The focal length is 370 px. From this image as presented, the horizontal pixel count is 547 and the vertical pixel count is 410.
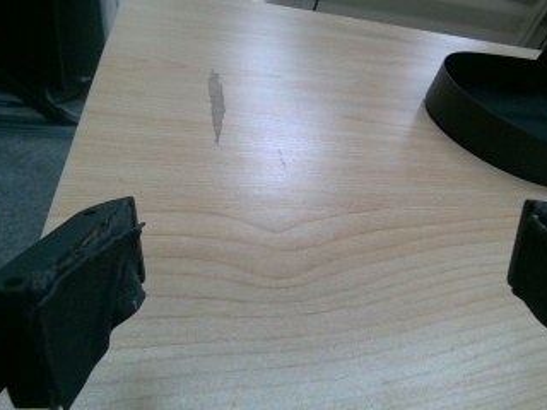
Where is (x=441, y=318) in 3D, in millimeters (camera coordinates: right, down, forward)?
(69, 46, 149)

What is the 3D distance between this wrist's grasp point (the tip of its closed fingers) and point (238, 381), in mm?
60

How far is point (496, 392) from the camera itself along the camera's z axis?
129 millimetres

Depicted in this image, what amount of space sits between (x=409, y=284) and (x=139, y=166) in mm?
137

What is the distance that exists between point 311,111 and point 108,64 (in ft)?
0.46

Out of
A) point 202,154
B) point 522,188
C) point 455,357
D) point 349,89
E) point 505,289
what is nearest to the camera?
point 455,357

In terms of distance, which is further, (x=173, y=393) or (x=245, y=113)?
(x=245, y=113)

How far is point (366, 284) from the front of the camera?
0.508 feet

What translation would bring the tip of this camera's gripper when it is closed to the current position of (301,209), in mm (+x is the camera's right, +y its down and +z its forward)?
(0, 0, 71)

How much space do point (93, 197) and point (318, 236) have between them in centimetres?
10.1

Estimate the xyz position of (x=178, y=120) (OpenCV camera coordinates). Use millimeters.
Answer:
(-55, -49, 217)

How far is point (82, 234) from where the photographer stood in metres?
0.07

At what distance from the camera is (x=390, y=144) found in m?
0.24

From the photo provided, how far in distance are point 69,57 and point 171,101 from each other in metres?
1.33

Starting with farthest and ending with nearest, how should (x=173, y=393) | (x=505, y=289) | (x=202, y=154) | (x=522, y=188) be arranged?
(x=522, y=188) > (x=202, y=154) > (x=505, y=289) > (x=173, y=393)

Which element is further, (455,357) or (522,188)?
(522,188)

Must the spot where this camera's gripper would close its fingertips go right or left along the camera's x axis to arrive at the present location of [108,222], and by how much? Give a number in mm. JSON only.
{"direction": "left", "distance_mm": 48}

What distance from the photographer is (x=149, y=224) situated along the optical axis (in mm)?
157

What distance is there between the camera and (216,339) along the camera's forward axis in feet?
0.41

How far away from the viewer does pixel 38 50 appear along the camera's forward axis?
118.6 cm

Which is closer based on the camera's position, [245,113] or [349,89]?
[245,113]

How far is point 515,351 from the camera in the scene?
143 millimetres

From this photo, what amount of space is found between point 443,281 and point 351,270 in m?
0.04

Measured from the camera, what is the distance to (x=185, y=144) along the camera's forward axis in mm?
201

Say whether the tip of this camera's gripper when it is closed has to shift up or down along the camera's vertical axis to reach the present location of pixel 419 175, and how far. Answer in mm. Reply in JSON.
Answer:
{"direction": "up", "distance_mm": 20}

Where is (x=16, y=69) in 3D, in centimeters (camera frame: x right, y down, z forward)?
(-82.4, -43.6, 121.2)

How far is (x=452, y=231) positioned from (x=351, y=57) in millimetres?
224
